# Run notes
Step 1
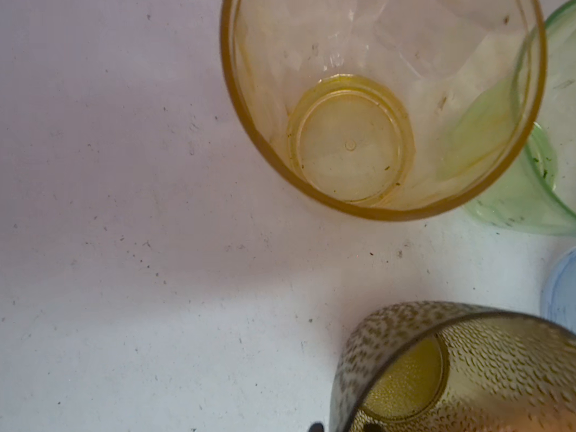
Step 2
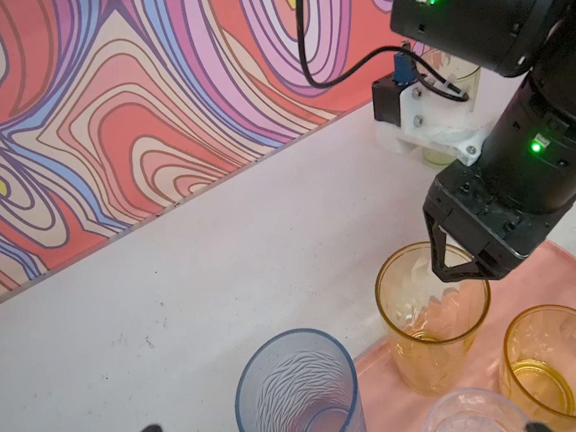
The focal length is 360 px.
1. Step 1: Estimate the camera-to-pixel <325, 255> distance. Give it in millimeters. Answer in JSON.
{"result_mm": 175}
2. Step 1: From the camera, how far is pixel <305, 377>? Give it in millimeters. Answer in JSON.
{"result_mm": 170}
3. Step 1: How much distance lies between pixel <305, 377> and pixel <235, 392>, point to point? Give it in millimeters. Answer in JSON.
{"result_mm": 33}
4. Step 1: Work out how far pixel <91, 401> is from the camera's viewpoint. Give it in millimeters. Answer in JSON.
{"result_mm": 173}
